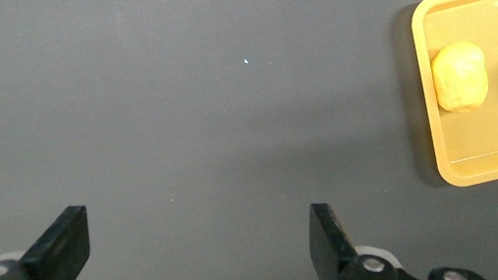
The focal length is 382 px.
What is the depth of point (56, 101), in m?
0.527
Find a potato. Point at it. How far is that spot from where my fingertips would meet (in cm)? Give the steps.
Where the fingertips would meet: pixel (200, 229), depth ~ 16.4 cm
Potato: pixel (459, 77), depth ~ 47.4 cm
Ahead = object depth - fingertip depth = 47.4 - 16.4 = 31.0 cm
Right of the fingertips ~ 30.5 cm
Down from the fingertips ~ -7.3 cm
Distance = sqrt(ahead**2 + right**2 + down**2) = sqrt(31.0**2 + 30.5**2 + (-7.3)**2) = 44.1 cm
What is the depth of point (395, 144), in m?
0.532
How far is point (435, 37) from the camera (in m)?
0.510
